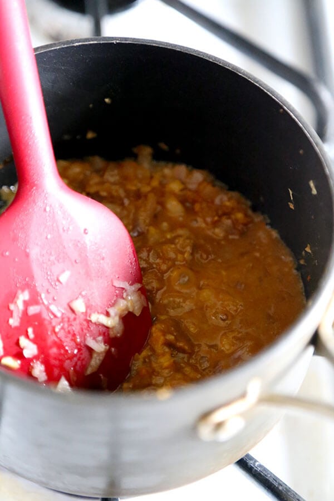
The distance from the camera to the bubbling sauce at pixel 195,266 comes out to 44 centimeters.
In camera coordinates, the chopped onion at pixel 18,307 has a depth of 38 centimeters.
